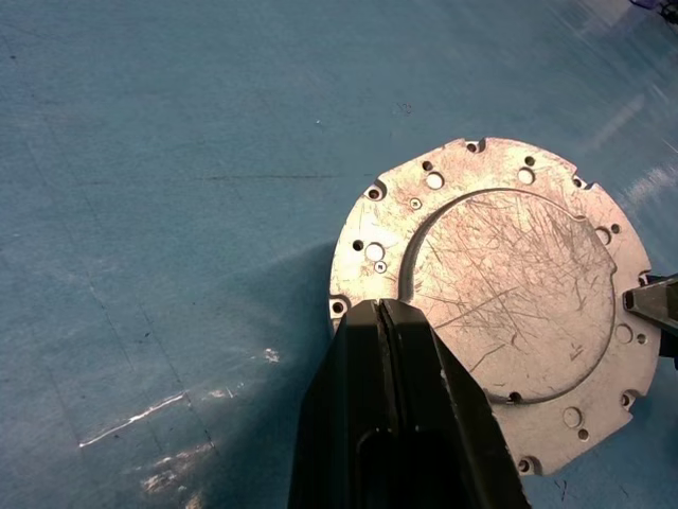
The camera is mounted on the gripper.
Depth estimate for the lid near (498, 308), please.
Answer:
Maybe 11.0 cm.
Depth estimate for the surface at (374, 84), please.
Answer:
Maybe 22.9 cm.
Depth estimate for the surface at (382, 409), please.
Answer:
Maybe 6.5 cm.
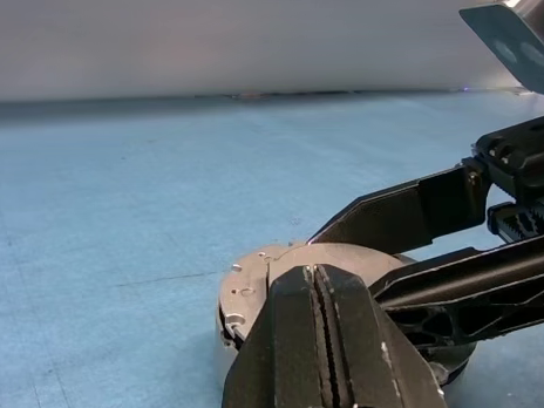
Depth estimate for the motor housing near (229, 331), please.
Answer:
Maybe 15.0 cm.
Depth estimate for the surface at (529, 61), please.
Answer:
Maybe 13.8 cm.
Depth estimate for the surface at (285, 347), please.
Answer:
Maybe 6.8 cm.
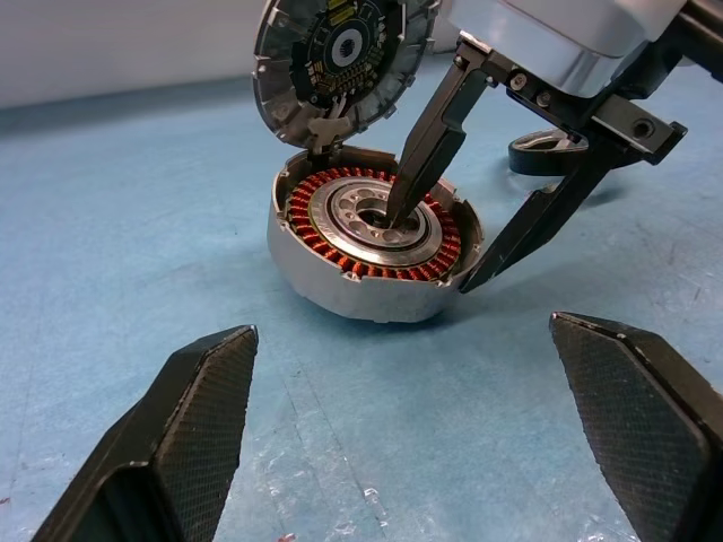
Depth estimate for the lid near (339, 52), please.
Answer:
Maybe 17.8 cm.
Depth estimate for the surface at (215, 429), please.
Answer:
Maybe 7.9 cm.
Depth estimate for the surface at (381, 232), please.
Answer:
Maybe 19.4 cm.
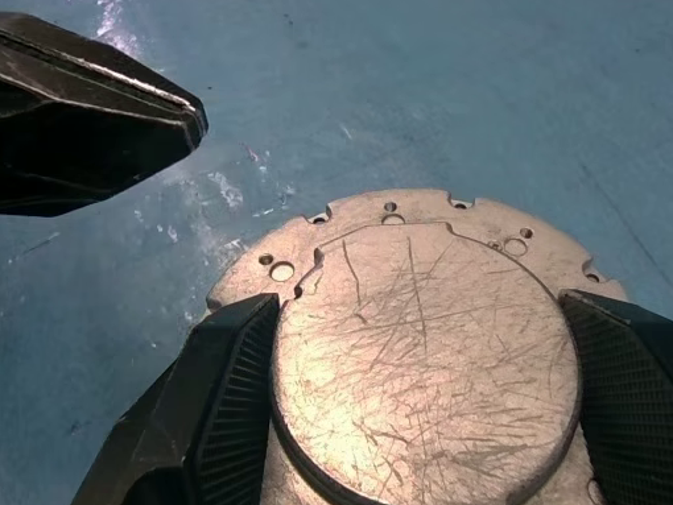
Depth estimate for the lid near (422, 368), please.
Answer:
Maybe 8.9 cm.
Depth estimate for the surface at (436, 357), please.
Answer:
Maybe 9.0 cm.
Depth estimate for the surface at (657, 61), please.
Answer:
Maybe 20.4 cm.
